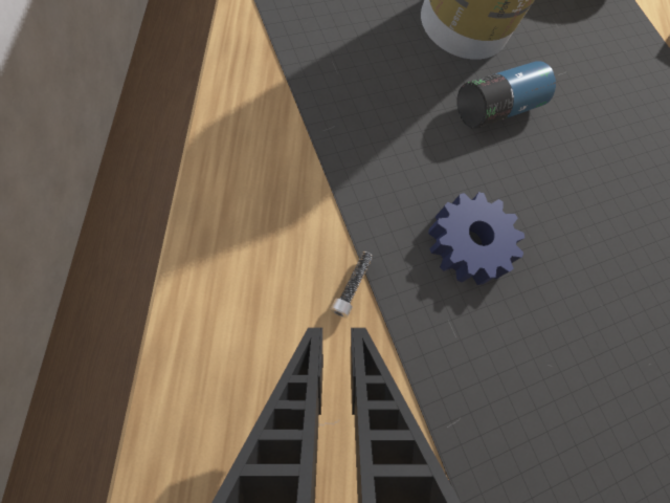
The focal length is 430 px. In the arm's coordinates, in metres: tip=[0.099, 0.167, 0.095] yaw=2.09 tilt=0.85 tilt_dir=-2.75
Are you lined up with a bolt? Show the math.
Bolt: pixel (352, 287)
Spot straight below the gripper: (324, 357)
Offset right in the image ≈ 0.012 m
Offset up in the image ≈ 0.031 m
Image right, in the arm's axes = (cos(yaw), sin(yaw)) = (cos(2.09), sin(2.09)) = (-0.496, 0.868)
Image up, in the arm's axes = (-sin(yaw), cos(yaw)) = (-0.868, -0.496)
Move = offset right × image right + offset up × image up = 0.012 × (-0.496, 0.868) + 0.031 × (-0.868, -0.496) = (-0.033, -0.005) m
Goal = tip + move = (0.099, 0.167) + (-0.033, -0.005) = (0.066, 0.162) m
Distance to move = √((-0.033)² + (-0.005)²) = 0.033 m
Lined up (within 0.02 m)? 0.033 ≥ 0.02, so no
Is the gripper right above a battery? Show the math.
Battery: pixel (506, 93)
Spot straight below the gripper: (324, 357)
Offset right in the image ≈ 0.097 m
Offset up in the image ≈ 0.141 m
Image right, in the arm's axes = (cos(yaw), sin(yaw)) = (cos(2.09), sin(2.09)) = (-0.496, 0.868)
Image up, in the arm's axes = (-sin(yaw), cos(yaw)) = (-0.868, -0.496)
Move = offset right × image right + offset up × image up = 0.097 × (-0.496, 0.868) + 0.141 × (-0.868, -0.496) = (-0.170, 0.014) m
Goal = tip + move = (0.099, 0.167) + (-0.170, 0.014) = (-0.071, 0.181) m
Distance to move = √((-0.170)² + 0.014²) = 0.171 m
Lined up (within 0.02 m)? 0.171 ≥ 0.02, so no
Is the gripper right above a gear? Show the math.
Gear: pixel (486, 228)
Spot straight below the gripper: (324, 357)
Offset right in the image ≈ 0.083 m
Offset up in the image ≈ 0.065 m
Image right, in the arm's axes = (cos(yaw), sin(yaw)) = (cos(2.09), sin(2.09)) = (-0.496, 0.868)
Image up, in the arm's axes = (-sin(yaw), cos(yaw)) = (-0.868, -0.496)
Move = offset right × image right + offset up × image up = 0.083 × (-0.496, 0.868) + 0.065 × (-0.868, -0.496) = (-0.098, 0.040) m
Goal = tip + move = (0.099, 0.167) + (-0.098, 0.040) = (0.001, 0.207) m
Distance to move = √((-0.098)² + 0.040²) = 0.106 m
Lined up (within 0.02 m)? 0.106 ≥ 0.02, so no
